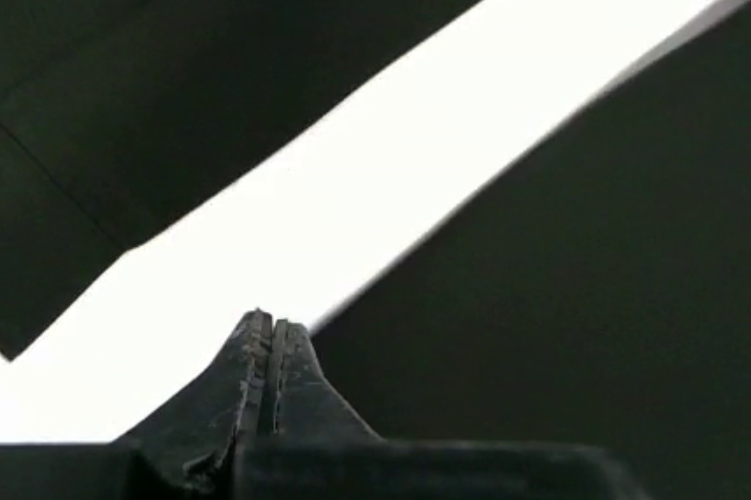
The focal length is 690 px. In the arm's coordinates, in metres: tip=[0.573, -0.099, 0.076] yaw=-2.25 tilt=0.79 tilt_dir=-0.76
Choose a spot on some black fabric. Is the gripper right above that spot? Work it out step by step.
Black fabric: pixel (30, 41)
Where the gripper would land: (267, 301)
Error right in the picture ≈ -0.062 m
Error up in the picture ≈ 0.071 m
Picture right, in the arm's axes = (cos(yaw), sin(yaw)) = (cos(-2.25), sin(-2.25)) = (-0.628, -0.778)
Picture up, in the arm's axes = (-sin(yaw), cos(yaw)) = (0.778, -0.628)
Move = error right × picture right + error up × picture up = -0.062 × (-0.628, -0.778) + 0.071 × (0.778, -0.628) = (0.094, 0.004) m
Goal = tip + move = (0.573, -0.099) + (0.094, 0.004) = (0.667, -0.095) m
Length of the move = √(0.094² + 0.004²) = 0.094 m
Lined up (within 0.02 m)? 0.094 ≥ 0.02, so no
